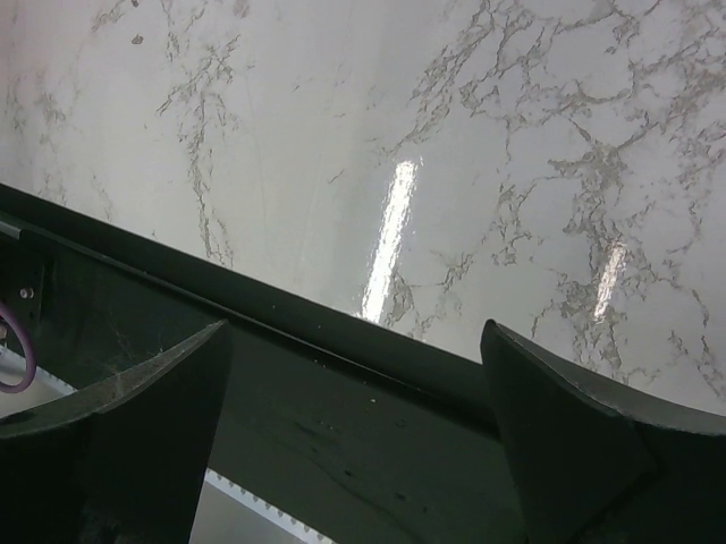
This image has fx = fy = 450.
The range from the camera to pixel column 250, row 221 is 296 mm.
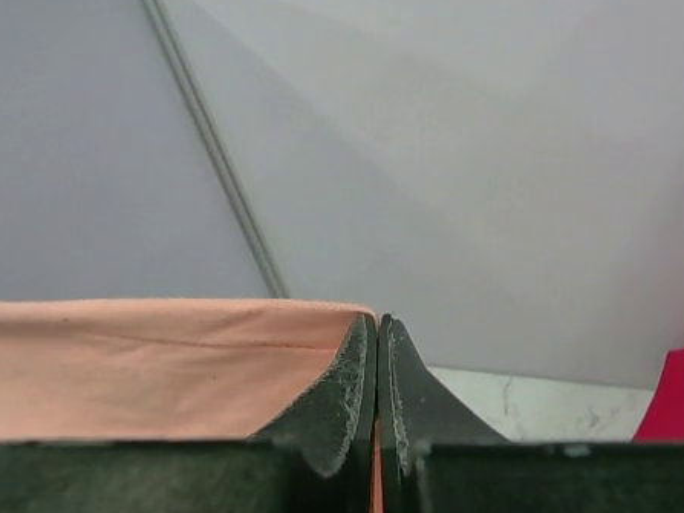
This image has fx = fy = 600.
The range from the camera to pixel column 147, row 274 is 1131 mm.
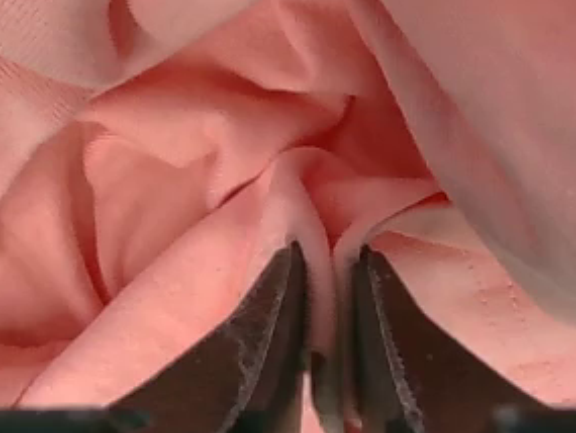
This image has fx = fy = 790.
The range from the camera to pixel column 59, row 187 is 179 mm.
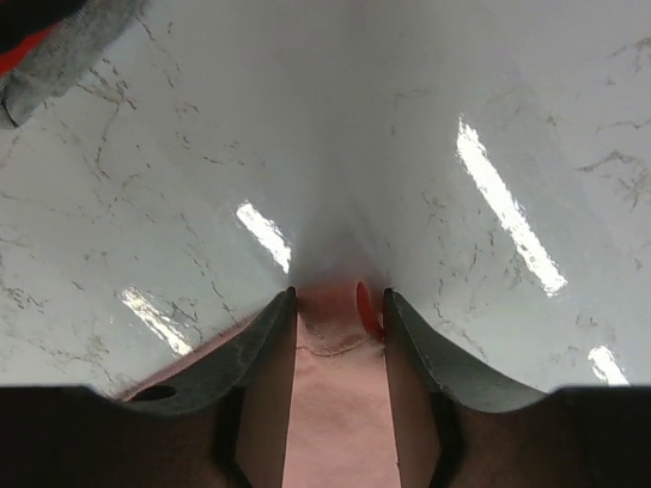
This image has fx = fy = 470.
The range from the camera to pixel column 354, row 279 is 150 mm.
